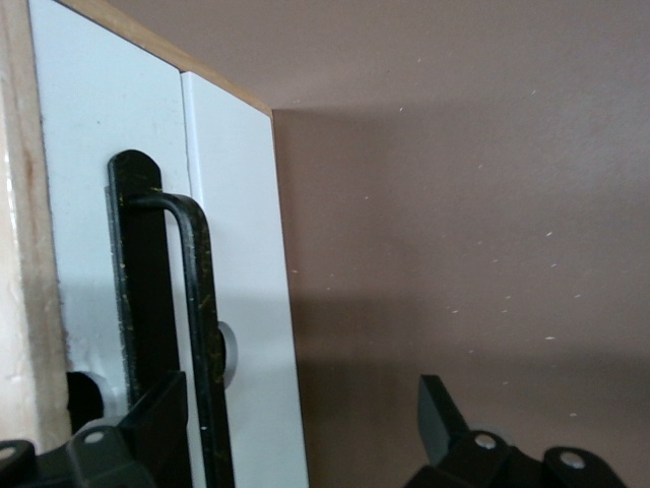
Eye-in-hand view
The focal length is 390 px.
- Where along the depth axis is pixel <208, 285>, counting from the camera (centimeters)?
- 17 cm
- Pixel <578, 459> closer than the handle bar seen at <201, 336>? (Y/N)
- Y
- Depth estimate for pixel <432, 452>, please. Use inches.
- 5 in
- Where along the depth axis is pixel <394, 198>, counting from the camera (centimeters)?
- 30 cm
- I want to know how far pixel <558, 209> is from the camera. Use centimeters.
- 26 cm
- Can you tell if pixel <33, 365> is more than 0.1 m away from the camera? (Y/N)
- Y
